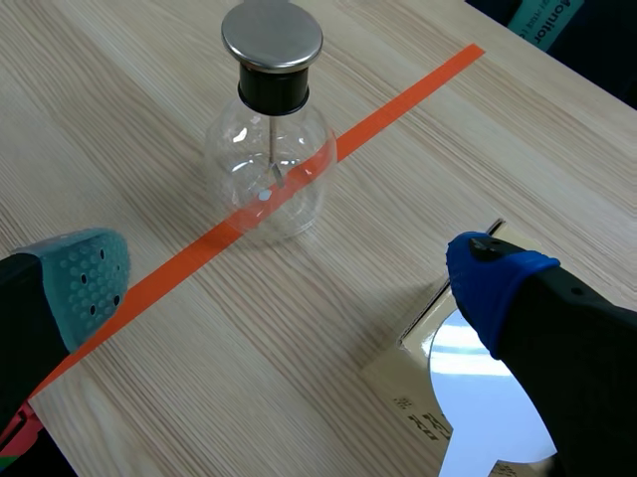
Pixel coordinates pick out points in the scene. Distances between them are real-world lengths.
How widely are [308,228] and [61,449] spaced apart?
219 millimetres

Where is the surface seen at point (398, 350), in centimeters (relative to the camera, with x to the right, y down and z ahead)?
(3.5, 5.4, 18.5)

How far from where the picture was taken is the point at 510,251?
9.2cm

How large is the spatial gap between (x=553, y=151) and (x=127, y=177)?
40.1 centimetres

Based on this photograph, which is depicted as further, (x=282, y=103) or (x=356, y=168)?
(x=356, y=168)

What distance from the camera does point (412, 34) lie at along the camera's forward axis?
1.462 feet

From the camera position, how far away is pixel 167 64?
15.11 inches

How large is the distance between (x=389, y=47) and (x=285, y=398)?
376 millimetres

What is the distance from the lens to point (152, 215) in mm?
310

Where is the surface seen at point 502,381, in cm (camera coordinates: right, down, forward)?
(8.3, 6.8, 18.0)

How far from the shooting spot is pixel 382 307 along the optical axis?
0.979ft

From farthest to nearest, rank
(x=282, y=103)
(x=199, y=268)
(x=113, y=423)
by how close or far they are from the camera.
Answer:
1. (x=199, y=268)
2. (x=113, y=423)
3. (x=282, y=103)

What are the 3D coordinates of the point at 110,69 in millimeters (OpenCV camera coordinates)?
(-208, -163, 373)

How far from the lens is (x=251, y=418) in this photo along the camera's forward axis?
255 mm

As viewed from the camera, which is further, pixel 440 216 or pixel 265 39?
pixel 440 216

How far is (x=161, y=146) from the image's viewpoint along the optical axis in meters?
0.34

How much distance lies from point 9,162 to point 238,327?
0.24 metres

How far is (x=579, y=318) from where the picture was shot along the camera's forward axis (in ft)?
0.23

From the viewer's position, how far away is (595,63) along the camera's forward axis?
18.27 inches

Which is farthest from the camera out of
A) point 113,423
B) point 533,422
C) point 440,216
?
point 440,216

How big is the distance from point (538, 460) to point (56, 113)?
43.0 cm

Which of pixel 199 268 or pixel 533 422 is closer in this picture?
pixel 533 422

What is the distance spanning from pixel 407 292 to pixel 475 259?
21.1 centimetres
